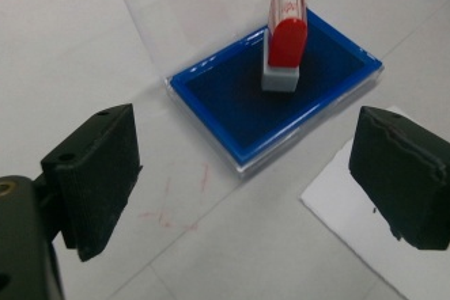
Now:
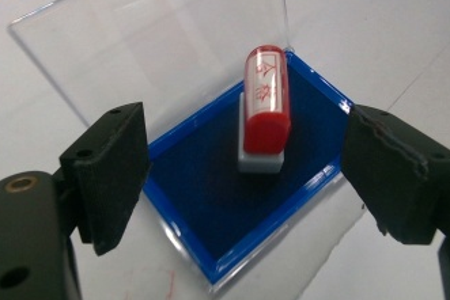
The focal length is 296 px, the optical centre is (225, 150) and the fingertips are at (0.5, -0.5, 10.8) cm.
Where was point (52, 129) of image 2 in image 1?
[106, 62]
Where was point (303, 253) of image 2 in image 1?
[314, 154]
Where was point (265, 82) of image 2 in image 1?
[289, 1]
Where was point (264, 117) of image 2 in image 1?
[288, 22]
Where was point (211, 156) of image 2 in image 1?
[239, 78]
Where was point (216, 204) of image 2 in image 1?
[244, 110]
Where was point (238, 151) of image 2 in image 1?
[263, 67]
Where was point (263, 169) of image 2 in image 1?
[282, 85]
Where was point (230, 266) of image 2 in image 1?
[256, 152]
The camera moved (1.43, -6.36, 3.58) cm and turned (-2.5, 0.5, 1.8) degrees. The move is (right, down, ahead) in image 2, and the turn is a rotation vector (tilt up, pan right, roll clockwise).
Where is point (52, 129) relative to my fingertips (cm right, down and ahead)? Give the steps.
In image 1: (106, 62)
Lens distortion: small
Without the rotation = (106, 62) rotated by (2.5, -0.5, -1.8) degrees = (98, 51)
Disparity in y = 51 - 129 = -78 px
Pixels from centre = 51 - 150 = -99 px
Depth = (focal length · move down - pixels from centre · move ahead) / disparity = (296 · (-6.36) - (-99) · 3.58) / (-78) = (-1882.56 - (-354.42)) / (-78) = -1528.14 / (-78) = 19.6 cm
Right of the camera = (x - centre x) · depth / focal length = (52 - 225) · 19.6 / 296 = -11.5 cm
Down from the camera = (y - centre y) · depth / focal length = (129 - 150) · 19.6 / 296 = -1.4 cm
From the fingertips = (right, down, depth) - fingertips = (-11.5, -1.4, 19.6) - (0.5, -0.5, 10.8) = (-12.0, -0.9, 8.8) cm
Between the fingers? no
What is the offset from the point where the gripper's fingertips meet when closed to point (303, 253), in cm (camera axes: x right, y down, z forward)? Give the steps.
In image 1: (314, 154)
Lens distortion: small
Without the rotation = (314, 154) rotated by (2.5, -0.5, -1.8) degrees = (311, 138)
Disparity in y = 138 - 253 = -115 px
Pixels from centre = 138 - 150 = -12 px
Depth = (focal length · move down - pixels from centre · move ahead) / disparity = (296 · (-6.36) - (-12) · 3.58) / (-115) = (-1882.56 - (-42.96)) / (-115) = -1839.6 / (-115) = 16.0 cm
Right of the camera = (x - centre x) · depth / focal length = (303 - 225) · 16.0 / 296 = 4.2 cm
Down from the camera = (y - centre y) · depth / focal length = (253 - 150) · 16.0 / 296 = 5.6 cm
From the fingertips = (right, down, depth) - fingertips = (4.2, 5.6, 16.0) - (0.5, -0.5, 10.8) = (3.7, 6.1, 5.2) cm
Between the fingers? no
